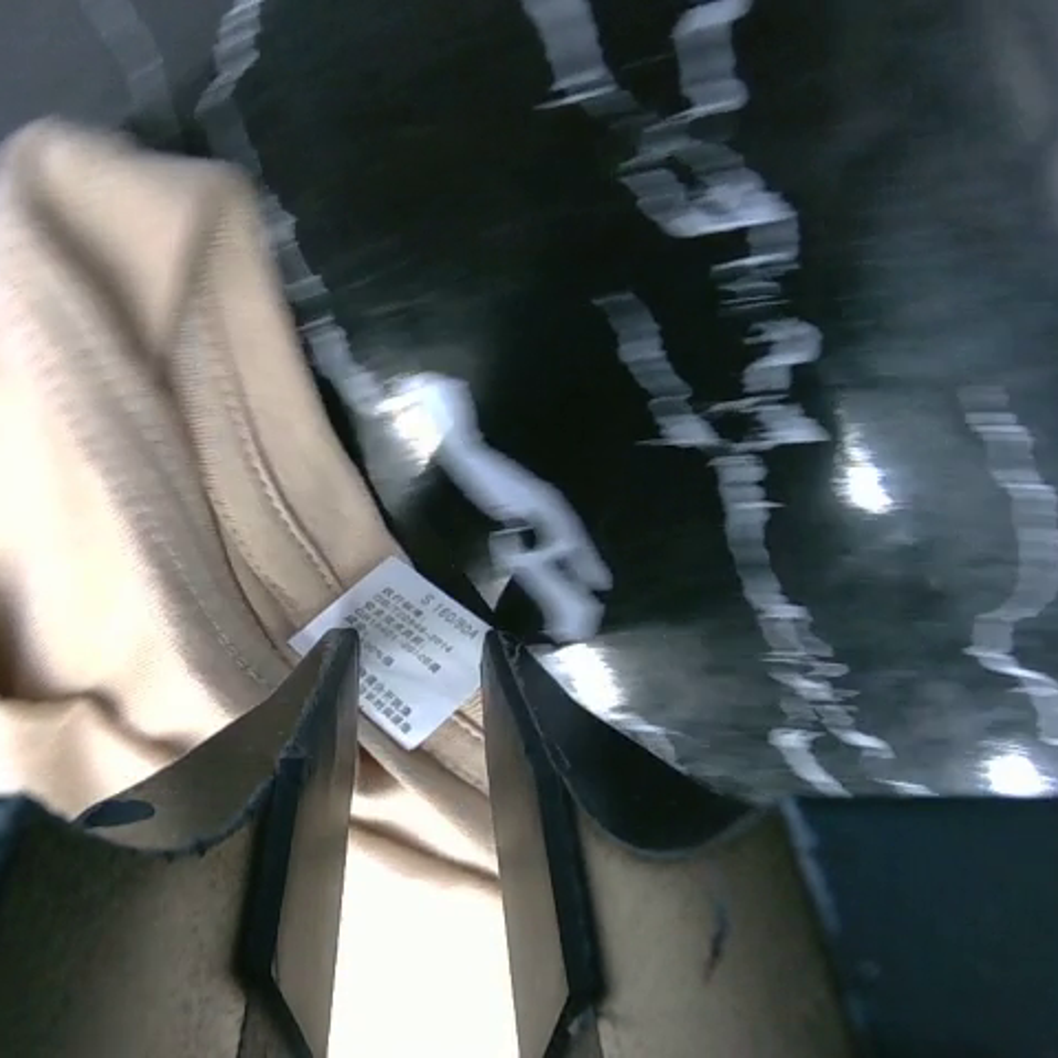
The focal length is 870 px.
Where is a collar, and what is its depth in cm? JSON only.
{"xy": [89, 508], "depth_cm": 15.5}
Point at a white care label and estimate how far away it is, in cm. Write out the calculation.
Position in the image: (402, 605)
Edges: (343, 595), (464, 705)
Span in the image = √((464 - 343)² + (705 - 595)²) = 164 px
Actual span ≈ 3.0 cm
Distance from the camera = focal length × actual span / span in the image = 870 × 3.0 / 164 = 15.9 cm
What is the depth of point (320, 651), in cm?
13.4
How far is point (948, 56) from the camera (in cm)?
9.6
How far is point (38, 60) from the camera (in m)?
0.124
